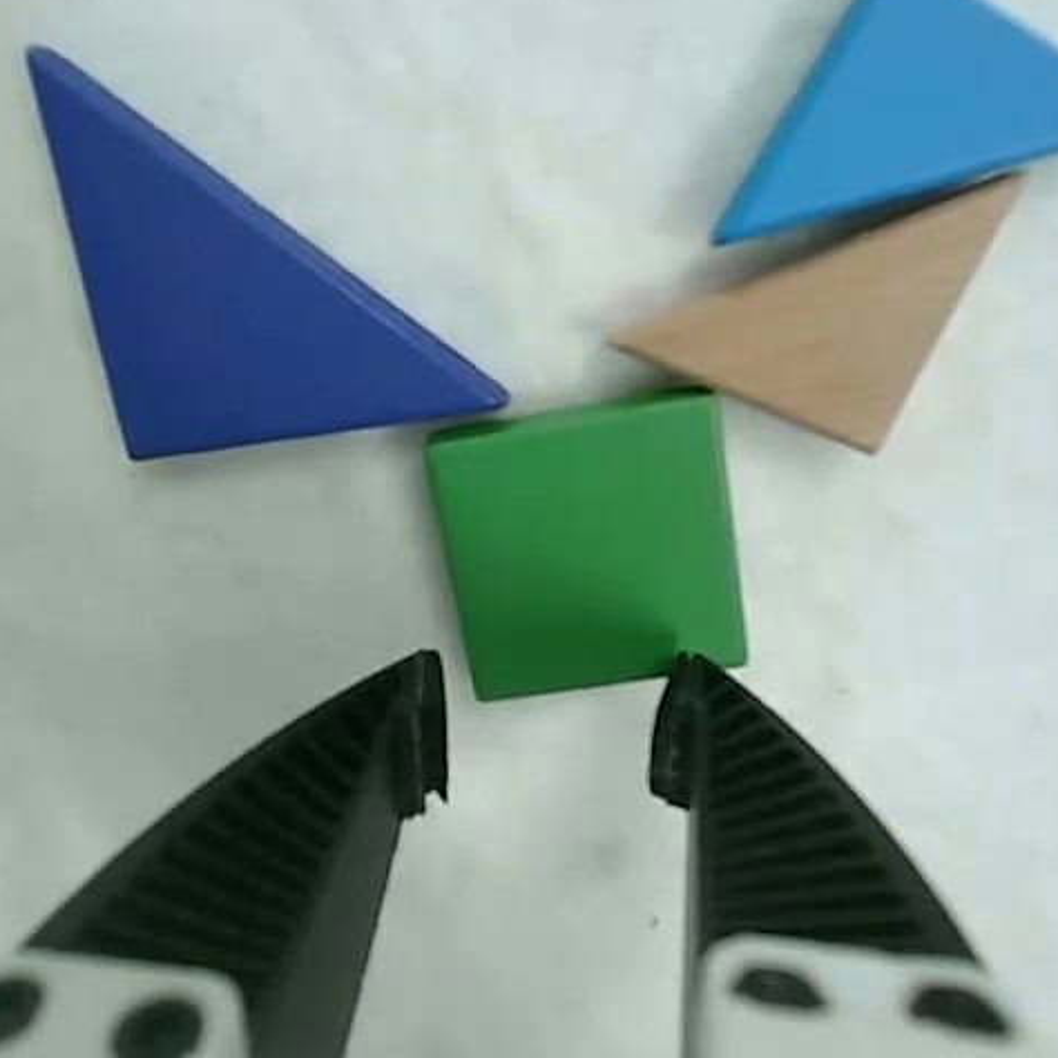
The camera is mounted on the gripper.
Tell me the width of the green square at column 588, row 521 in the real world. 3.4 cm
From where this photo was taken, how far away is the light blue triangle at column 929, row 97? 10.4 cm
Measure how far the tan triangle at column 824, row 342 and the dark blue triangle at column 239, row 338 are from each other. 6.7 cm
